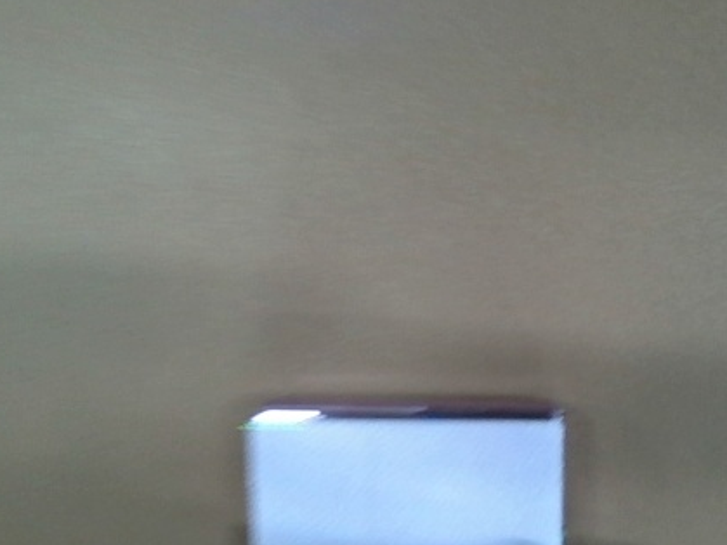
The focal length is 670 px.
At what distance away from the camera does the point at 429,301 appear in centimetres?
17.0

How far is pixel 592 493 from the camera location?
0.535 feet

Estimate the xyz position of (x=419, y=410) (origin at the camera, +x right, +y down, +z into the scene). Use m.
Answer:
(0.014, 0.035, 0.169)

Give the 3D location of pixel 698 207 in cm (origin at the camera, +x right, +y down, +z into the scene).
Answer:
(8.0, -1.6, 15.8)

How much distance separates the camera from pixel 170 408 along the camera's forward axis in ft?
0.597

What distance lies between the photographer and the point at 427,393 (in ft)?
0.558

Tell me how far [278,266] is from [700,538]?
12.7 cm

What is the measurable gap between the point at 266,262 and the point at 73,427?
0.237ft

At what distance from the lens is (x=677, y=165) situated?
0.159 metres

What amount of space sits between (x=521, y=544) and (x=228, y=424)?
8.2cm

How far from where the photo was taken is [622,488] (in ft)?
0.530

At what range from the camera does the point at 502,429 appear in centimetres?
15.6

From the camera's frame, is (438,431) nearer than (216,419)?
Yes

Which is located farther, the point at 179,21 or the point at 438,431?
the point at 179,21

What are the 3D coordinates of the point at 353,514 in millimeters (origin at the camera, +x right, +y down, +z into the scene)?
(-3, 60, 163)

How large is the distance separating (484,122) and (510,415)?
72 millimetres

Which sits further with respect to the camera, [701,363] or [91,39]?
[91,39]

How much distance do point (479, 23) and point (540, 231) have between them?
5.2 cm

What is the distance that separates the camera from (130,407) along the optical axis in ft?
0.603

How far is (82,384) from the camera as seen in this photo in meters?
0.186

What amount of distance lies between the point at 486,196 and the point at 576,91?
3.3 cm
